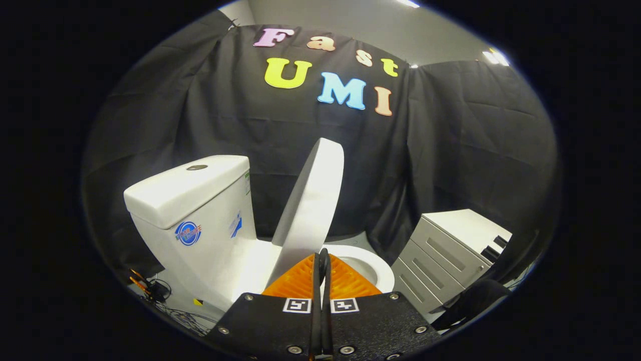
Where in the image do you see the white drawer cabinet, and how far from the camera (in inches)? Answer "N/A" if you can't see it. (450, 245), 14.5 inches
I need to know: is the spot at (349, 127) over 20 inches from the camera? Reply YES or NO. YES
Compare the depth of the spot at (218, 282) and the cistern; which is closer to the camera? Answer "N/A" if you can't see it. The cistern is closest.
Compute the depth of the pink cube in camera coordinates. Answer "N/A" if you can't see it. N/A
